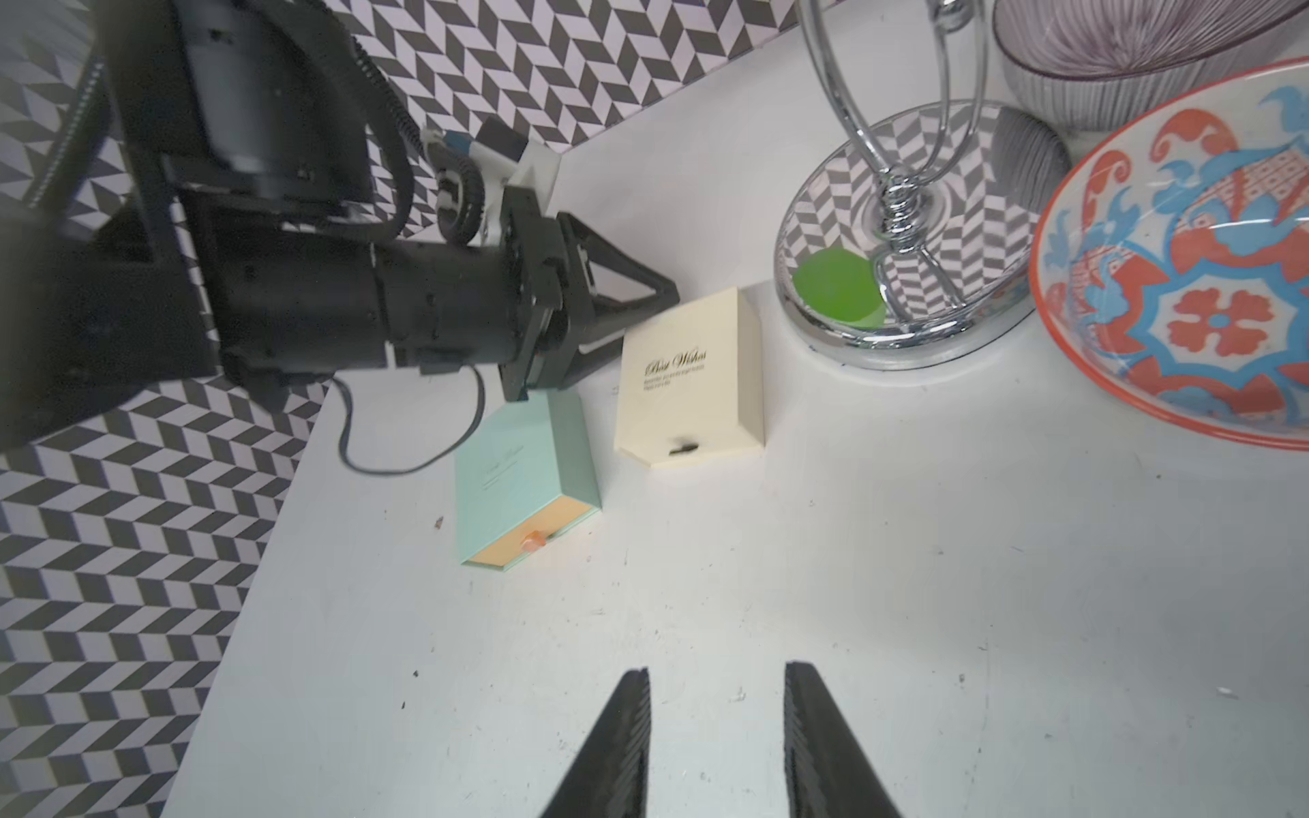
Input: please estimate depth for the chrome stand near x=950, y=304
Answer in a sentence.
Output: Its depth is about 205 millimeters.
Input: Tell me the width of the cream box near x=690, y=382 in the real world. Answer in a sentence.
Output: It measures about 88 millimeters.
Input: Please compute the straight-line distance between the chrome stand near x=950, y=304 and the cream box near x=690, y=382. Tell me briefly.
Output: Roughly 127 millimeters.
